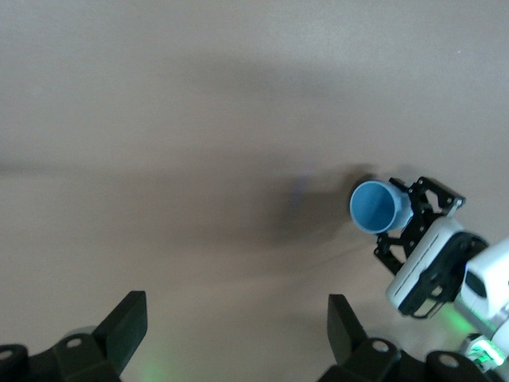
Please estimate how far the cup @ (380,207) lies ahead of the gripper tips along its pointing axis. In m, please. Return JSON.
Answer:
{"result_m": 0.32}
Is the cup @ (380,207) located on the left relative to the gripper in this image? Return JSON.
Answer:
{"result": false}
